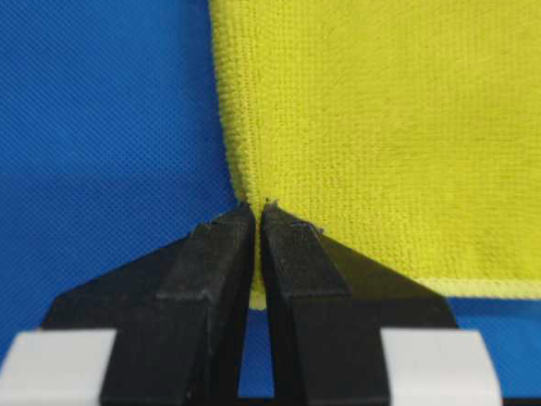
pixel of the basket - basket not found
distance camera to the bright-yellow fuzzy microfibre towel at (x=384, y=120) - 16.7 centimetres
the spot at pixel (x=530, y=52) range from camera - 16.9 centimetres
